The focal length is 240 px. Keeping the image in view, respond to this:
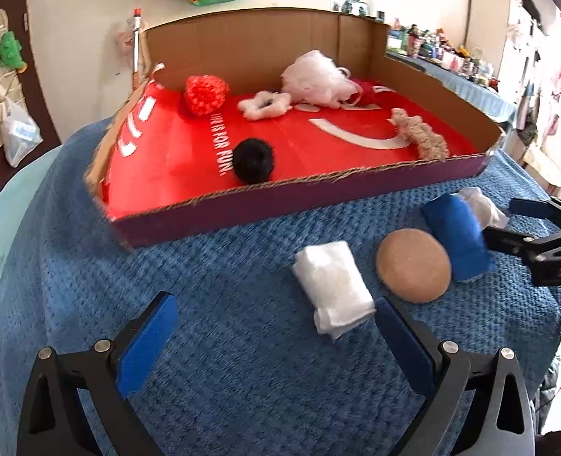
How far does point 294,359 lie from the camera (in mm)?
105

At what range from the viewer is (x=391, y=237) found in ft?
0.47

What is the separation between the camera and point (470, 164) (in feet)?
0.56

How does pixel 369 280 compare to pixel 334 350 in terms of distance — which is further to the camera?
pixel 369 280

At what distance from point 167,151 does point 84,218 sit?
0.320ft

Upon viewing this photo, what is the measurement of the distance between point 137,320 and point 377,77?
43.8cm

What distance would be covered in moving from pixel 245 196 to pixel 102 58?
140.5 cm

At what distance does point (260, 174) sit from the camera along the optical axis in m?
0.17

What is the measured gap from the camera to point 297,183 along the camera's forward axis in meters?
0.13

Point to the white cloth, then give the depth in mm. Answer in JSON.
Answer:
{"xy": [333, 284], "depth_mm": 113}

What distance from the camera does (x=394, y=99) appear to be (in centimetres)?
29.7

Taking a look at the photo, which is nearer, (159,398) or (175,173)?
(159,398)

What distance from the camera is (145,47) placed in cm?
20.5

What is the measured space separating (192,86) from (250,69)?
0.343ft

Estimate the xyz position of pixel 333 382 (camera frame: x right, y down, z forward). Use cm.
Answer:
(2.6, 7.4, 9.6)

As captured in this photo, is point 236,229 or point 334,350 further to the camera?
point 236,229

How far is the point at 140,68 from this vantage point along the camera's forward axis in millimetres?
211

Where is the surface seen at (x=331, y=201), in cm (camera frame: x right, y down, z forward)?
(3.6, -1.8, 16.3)
